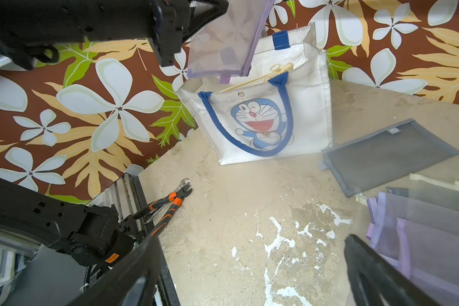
the grey pouch near [369, 162] estimated length (centimetres): 22.8
the grey pouch near [369, 162] observed depth (centimetres): 40.6
